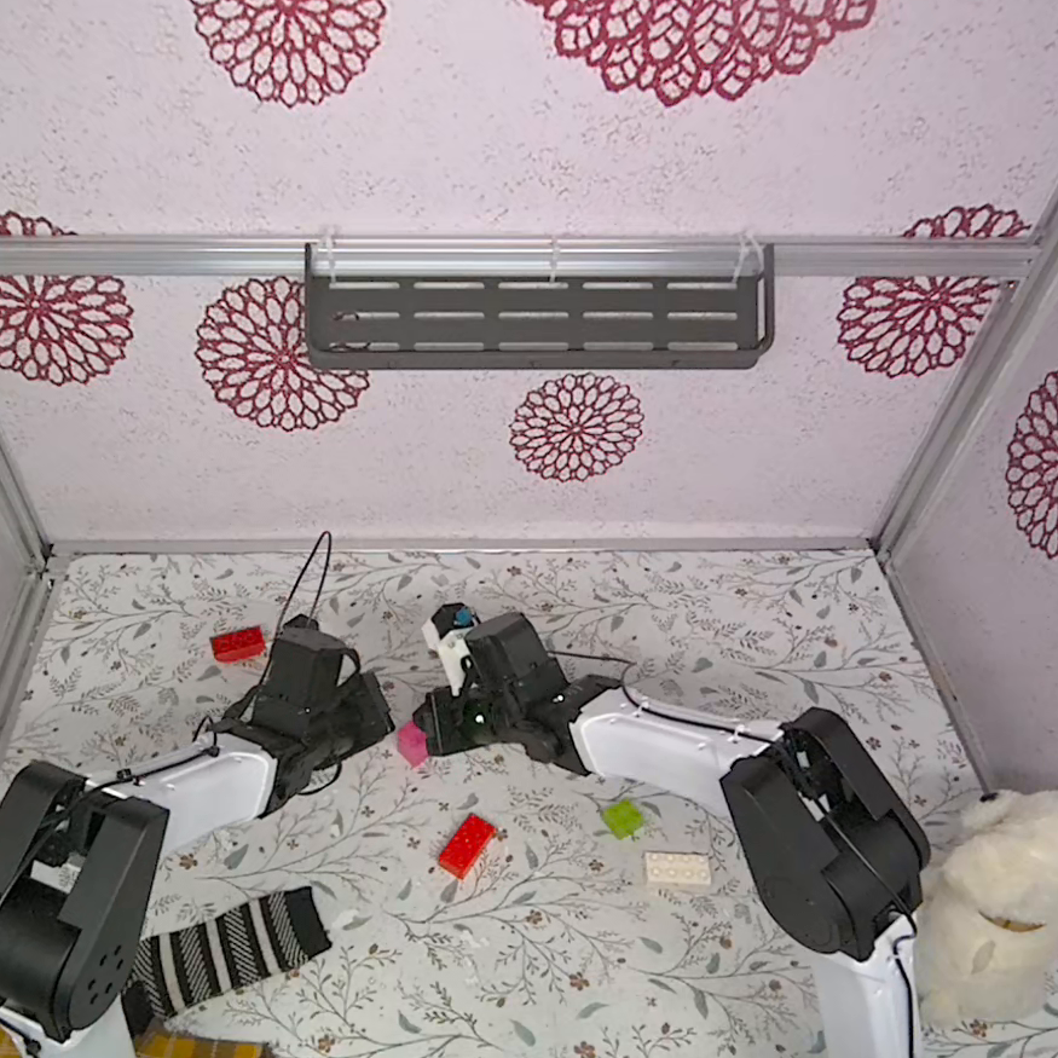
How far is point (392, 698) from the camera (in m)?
1.079
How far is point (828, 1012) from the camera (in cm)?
62.5
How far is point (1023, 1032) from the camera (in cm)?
83.9
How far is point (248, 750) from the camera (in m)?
0.685
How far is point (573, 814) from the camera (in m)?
0.985
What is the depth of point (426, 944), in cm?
89.1
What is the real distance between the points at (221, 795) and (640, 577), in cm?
74.9
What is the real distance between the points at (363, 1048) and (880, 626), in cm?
81.7
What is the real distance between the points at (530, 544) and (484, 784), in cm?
41.6
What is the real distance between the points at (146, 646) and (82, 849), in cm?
62.1
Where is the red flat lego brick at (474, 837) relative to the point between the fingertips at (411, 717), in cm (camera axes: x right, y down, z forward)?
6.7, 12.2, -3.6
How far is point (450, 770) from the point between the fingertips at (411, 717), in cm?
8.5
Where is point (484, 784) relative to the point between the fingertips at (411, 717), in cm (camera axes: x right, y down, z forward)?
8.1, 7.7, 2.8
